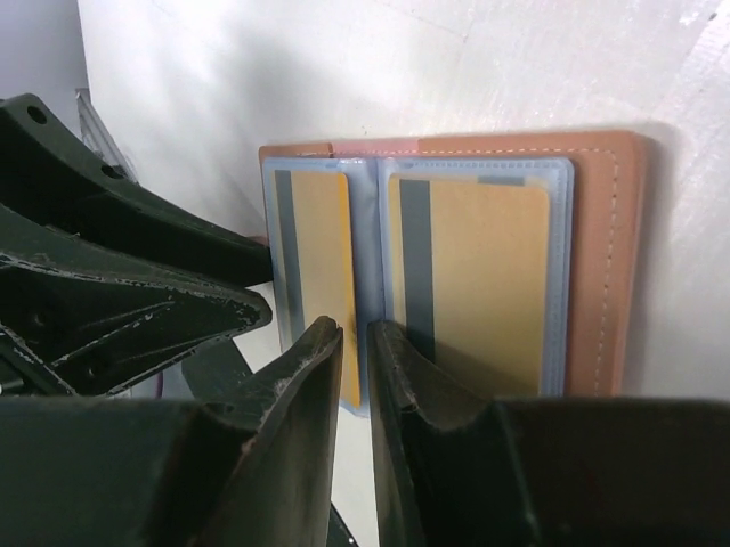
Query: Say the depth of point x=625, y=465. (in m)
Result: 0.030m
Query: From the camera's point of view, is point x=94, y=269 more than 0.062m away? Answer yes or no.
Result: yes
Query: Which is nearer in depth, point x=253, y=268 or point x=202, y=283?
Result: point x=202, y=283
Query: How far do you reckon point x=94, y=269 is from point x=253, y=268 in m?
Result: 0.065m
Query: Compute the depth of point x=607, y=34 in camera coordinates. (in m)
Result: 0.083m
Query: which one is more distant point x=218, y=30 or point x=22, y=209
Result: point x=218, y=30
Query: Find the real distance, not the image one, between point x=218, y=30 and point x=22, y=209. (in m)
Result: 0.118m
